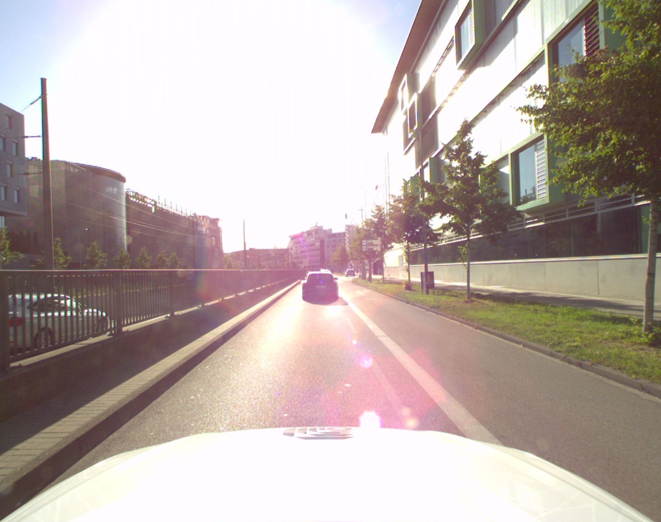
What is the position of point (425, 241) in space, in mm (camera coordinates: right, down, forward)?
(4907, -980, 22508)

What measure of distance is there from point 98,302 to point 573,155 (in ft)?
28.6

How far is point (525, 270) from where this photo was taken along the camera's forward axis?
2238cm

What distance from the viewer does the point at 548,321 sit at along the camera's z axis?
33.9 feet

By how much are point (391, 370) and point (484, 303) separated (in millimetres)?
9848

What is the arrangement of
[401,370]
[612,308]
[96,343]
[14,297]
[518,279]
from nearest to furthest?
1. [14,297]
2. [96,343]
3. [401,370]
4. [612,308]
5. [518,279]

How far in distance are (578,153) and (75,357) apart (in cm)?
897

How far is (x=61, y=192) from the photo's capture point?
76.0 m

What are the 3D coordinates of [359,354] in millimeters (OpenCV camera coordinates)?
(487, 1635, 7503)

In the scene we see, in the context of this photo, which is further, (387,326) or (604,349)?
(387,326)

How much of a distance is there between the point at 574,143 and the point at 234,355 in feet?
23.3

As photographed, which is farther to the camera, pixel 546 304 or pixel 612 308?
pixel 546 304

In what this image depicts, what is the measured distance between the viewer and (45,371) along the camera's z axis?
4.44 meters

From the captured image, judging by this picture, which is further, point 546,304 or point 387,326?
point 546,304

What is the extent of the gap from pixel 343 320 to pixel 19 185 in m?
73.9

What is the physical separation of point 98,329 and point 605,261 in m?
17.1

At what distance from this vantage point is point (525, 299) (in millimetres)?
15508

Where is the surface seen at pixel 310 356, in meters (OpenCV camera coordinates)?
(-0.38, 1.66, 7.34)

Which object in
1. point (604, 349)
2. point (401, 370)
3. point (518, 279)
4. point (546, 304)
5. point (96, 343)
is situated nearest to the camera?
point (96, 343)

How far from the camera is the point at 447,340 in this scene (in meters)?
8.96

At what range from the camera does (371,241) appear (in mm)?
42202

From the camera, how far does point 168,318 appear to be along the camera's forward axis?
8.84 meters

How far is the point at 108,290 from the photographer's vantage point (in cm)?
620
